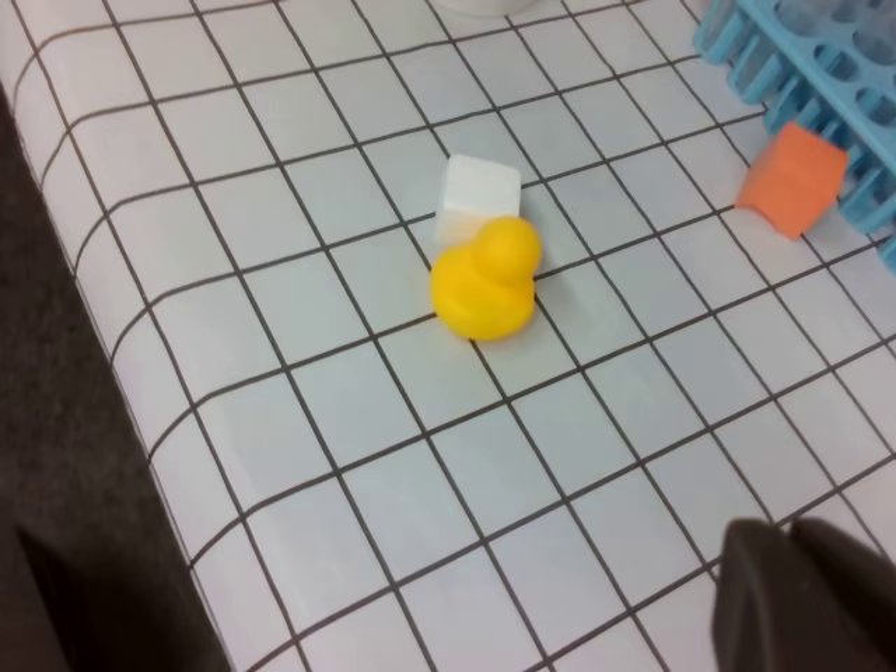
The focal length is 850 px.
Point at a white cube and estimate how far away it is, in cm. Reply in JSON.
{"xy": [476, 193], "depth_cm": 36.3}
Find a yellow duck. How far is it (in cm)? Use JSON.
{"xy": [489, 280], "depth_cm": 34.5}
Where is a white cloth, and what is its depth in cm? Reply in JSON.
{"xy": [352, 448], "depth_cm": 32.6}
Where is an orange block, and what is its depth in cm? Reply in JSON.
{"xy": [794, 177], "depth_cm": 41.4}
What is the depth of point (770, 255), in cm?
42.7
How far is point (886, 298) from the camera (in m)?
0.430
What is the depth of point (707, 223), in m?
0.427
